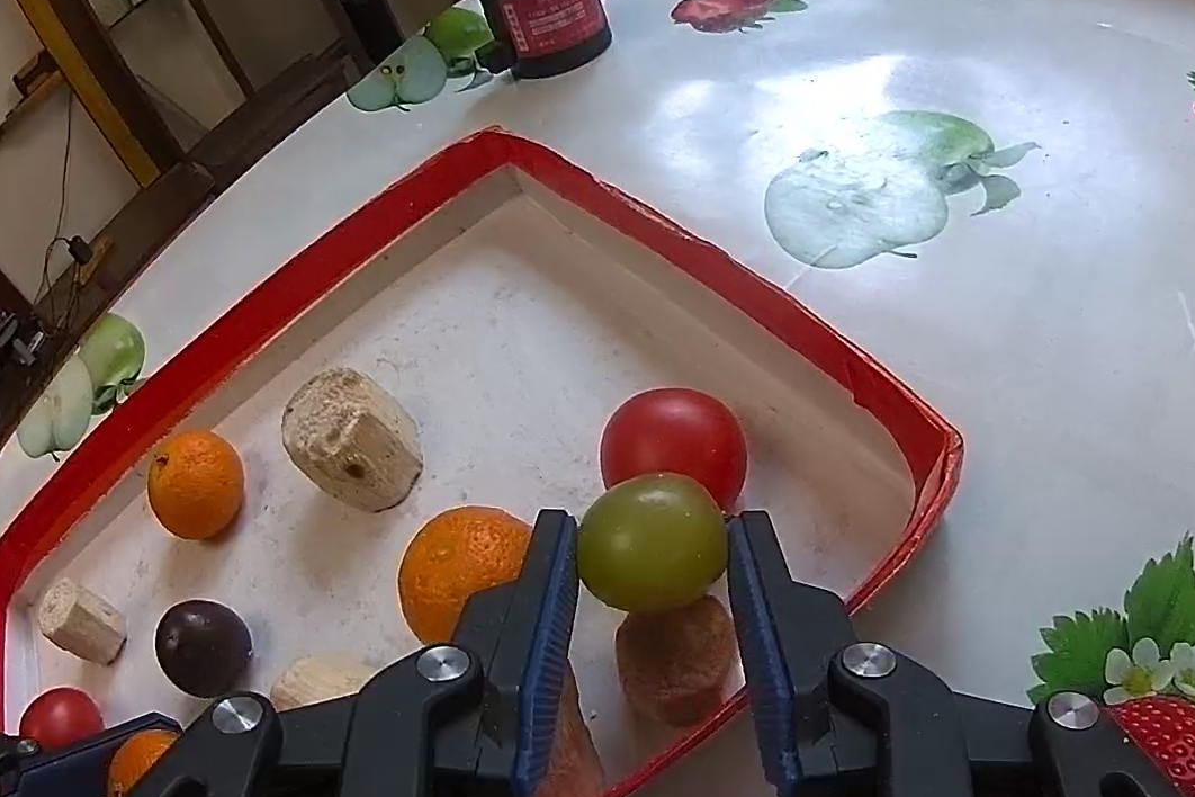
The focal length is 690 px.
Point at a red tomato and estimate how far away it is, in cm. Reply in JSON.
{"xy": [671, 441], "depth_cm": 14.1}
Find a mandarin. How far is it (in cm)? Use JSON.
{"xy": [464, 570], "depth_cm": 13.0}
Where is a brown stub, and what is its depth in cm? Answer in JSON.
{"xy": [671, 661], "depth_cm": 11.9}
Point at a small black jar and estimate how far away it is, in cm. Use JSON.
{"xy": [544, 18], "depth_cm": 30.5}
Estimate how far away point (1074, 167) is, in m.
0.200
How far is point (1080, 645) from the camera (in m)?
0.116
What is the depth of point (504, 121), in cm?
31.2
